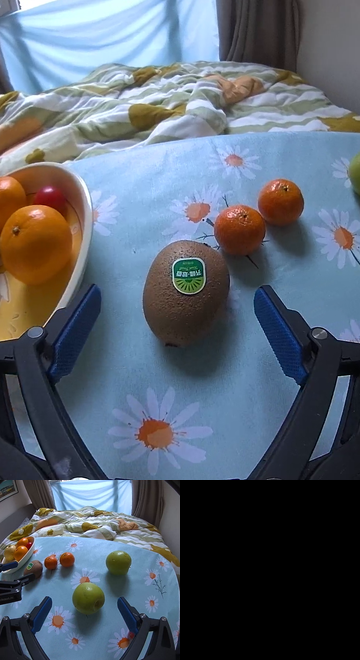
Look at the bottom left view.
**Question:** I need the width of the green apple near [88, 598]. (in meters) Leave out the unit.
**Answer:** 0.050

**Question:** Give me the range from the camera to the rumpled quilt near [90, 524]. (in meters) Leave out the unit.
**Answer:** 0.607

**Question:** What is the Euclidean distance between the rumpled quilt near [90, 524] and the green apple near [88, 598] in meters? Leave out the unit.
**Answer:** 0.663

